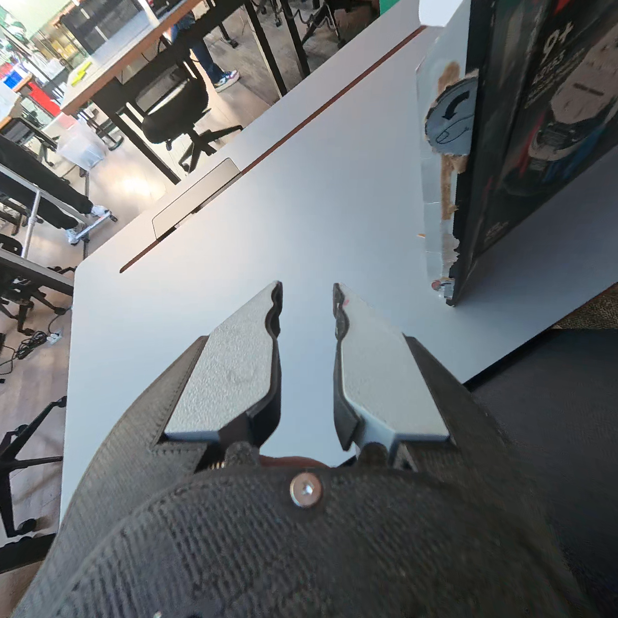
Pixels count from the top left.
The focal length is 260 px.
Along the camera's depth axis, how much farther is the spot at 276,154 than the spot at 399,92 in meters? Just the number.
0.076
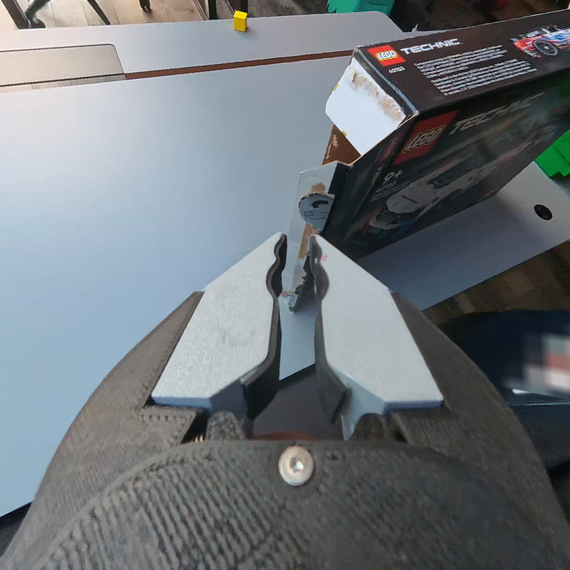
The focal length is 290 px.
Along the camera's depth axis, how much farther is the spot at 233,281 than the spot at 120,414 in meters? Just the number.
0.035
